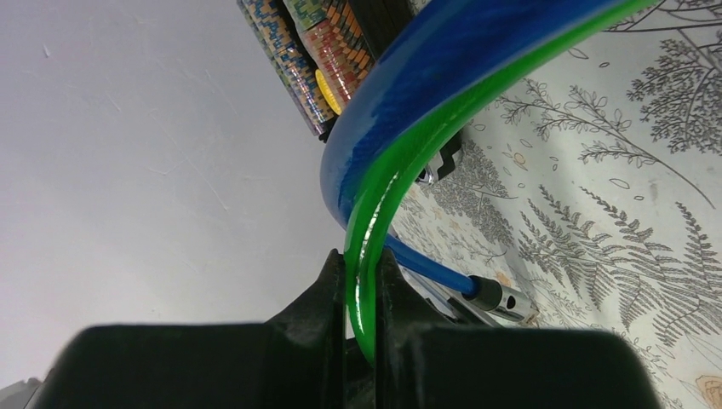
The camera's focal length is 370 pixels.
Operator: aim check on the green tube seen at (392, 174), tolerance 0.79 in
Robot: no
